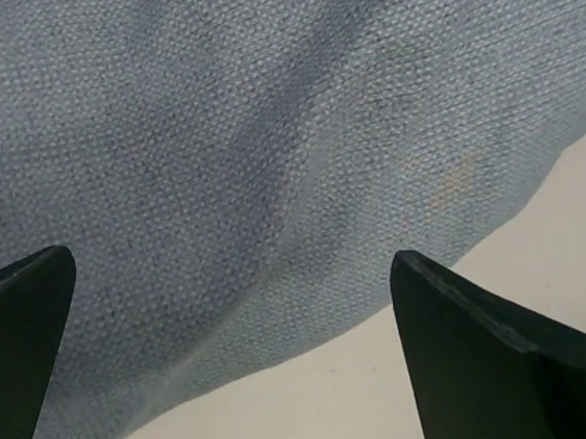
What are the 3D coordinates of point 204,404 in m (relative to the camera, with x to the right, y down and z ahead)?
(-0.051, 0.109, 0.327)

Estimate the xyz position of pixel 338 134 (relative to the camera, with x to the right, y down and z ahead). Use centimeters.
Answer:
(1.5, -2.7, 16.9)

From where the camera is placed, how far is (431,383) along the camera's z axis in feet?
0.40

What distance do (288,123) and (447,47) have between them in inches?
2.19

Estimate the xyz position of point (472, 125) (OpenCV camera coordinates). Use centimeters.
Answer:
(6.3, -3.3, 19.0)

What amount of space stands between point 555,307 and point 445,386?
0.43 m

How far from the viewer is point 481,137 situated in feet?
0.63

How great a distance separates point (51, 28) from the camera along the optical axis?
16.7 cm

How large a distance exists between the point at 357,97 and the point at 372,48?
0.050 ft

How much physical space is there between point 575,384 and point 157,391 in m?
0.14

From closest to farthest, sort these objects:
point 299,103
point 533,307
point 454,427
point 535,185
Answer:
point 454,427 → point 299,103 → point 535,185 → point 533,307

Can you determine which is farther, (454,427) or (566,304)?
(566,304)

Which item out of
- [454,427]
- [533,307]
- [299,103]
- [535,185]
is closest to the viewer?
[454,427]

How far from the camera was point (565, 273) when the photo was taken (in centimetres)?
49.7

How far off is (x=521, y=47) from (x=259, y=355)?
0.14 metres

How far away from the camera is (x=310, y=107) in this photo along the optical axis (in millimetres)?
158

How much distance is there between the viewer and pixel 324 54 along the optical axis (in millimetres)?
159

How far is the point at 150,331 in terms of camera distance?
165mm

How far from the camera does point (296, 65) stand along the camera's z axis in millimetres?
161

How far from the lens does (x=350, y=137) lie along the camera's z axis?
17.2 cm

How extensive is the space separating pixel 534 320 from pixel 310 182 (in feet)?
0.28

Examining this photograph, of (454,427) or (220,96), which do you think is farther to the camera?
(220,96)
